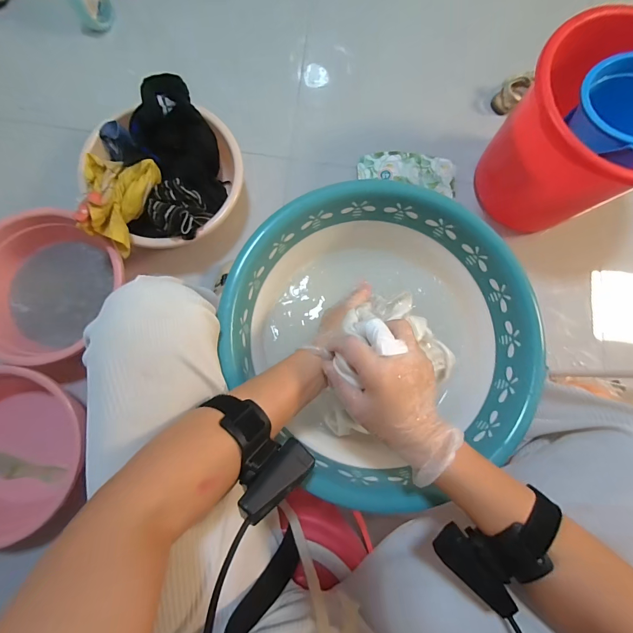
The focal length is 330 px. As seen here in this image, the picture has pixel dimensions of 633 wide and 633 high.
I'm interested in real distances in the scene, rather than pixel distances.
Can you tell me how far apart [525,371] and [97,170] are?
0.769m

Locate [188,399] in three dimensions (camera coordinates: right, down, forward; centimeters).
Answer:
(-11.0, 7.1, 28.7)

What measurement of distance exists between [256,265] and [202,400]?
0.170m

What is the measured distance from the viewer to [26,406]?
72.3cm

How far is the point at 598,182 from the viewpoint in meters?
0.634

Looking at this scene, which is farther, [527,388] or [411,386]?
[527,388]

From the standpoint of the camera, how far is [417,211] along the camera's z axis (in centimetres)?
43.3

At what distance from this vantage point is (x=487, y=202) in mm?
815

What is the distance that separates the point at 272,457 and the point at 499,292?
13.28 inches

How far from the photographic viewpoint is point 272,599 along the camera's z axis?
34.3 cm

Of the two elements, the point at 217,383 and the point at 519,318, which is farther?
the point at 519,318

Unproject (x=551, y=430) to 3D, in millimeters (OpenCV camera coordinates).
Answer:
(289, 140, 410)

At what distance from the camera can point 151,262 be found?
2.452 feet

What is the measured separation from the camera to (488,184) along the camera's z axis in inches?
31.62

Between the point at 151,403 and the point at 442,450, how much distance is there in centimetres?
24.5

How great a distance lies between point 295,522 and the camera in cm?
43.3

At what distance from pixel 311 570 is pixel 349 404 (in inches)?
8.57

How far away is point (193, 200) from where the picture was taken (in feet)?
2.094

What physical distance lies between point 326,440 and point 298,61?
49.98 inches

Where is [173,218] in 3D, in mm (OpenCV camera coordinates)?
(-259, -179, 607)

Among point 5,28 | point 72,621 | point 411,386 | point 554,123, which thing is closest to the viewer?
point 72,621

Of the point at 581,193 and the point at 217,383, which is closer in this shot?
the point at 217,383

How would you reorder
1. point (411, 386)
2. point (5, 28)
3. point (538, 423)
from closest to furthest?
point (411, 386)
point (538, 423)
point (5, 28)
